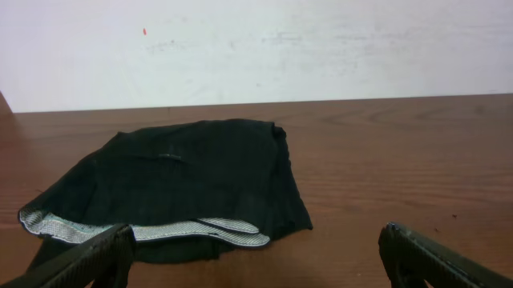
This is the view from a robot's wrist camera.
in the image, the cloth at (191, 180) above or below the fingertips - above
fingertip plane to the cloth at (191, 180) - 17.4 cm
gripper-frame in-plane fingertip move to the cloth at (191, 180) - 7.6 cm to the left and 9.3 cm down
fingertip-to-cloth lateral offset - 7.6 cm to the left
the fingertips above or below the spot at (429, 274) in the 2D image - above
